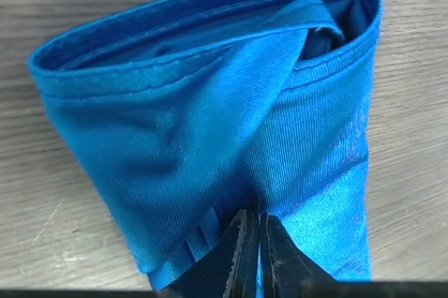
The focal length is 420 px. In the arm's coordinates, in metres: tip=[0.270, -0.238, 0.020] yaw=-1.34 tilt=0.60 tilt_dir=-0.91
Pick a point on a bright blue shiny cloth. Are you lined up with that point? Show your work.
Bright blue shiny cloth: at (206, 103)
Where the gripper would land, going straight down: (243, 204)
Gap right in the image ≈ -0.017 m
Gap up in the image ≈ 0.052 m
Image right, in the arm's axes = (cos(yaw), sin(yaw)) = (cos(-1.34), sin(-1.34)) = (0.229, -0.973)
Image up, in the arm's axes = (-sin(yaw), cos(yaw)) = (0.973, 0.229)
Move = gap right × image right + gap up × image up = -0.017 × (0.229, -0.973) + 0.052 × (0.973, 0.229) = (0.047, 0.028) m
Goal = tip + move = (0.270, -0.238) + (0.047, 0.028) = (0.317, -0.210) m
Length of the move = √(0.047² + 0.028²) = 0.055 m
Lined up (within 0.02 m)? 0.055 ≥ 0.02, so no
